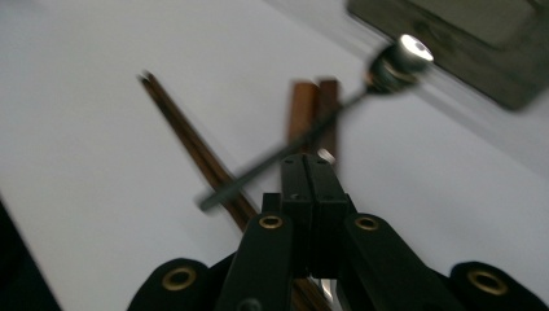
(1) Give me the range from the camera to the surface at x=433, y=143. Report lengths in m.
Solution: 0.170 m.
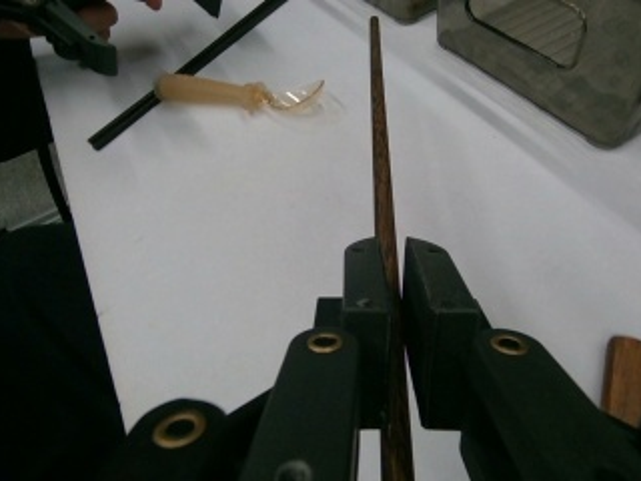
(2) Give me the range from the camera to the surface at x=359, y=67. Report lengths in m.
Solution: 0.305 m.
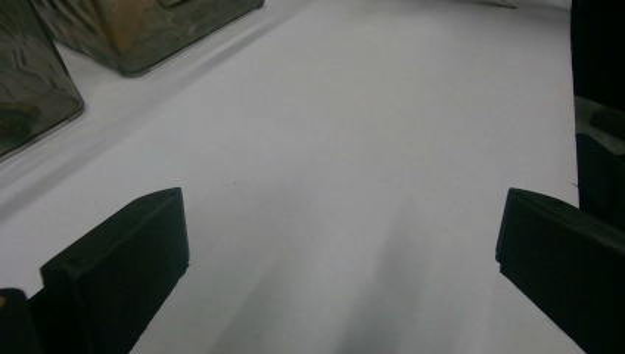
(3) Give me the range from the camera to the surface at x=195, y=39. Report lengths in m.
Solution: 0.229 m.
